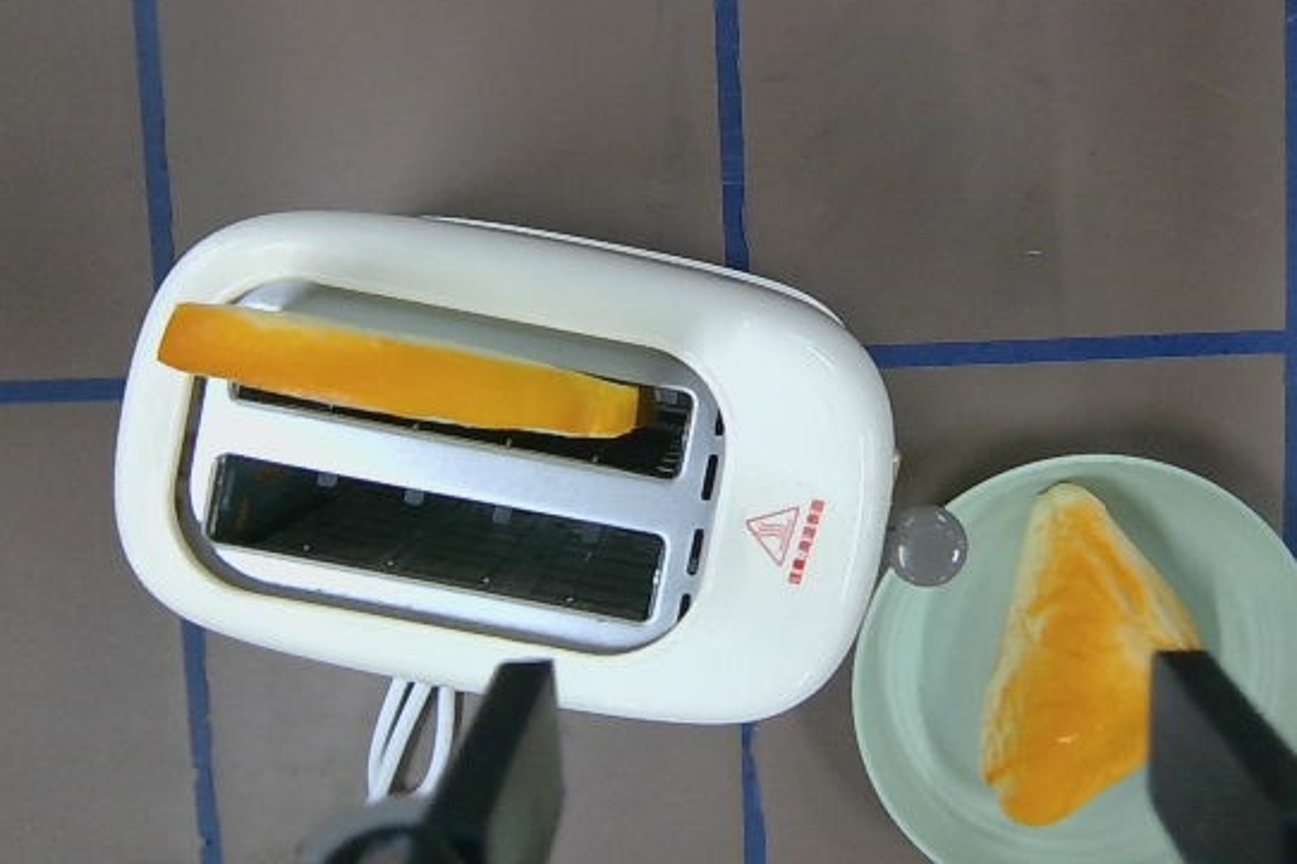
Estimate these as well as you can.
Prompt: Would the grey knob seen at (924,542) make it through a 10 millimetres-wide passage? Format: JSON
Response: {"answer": false}

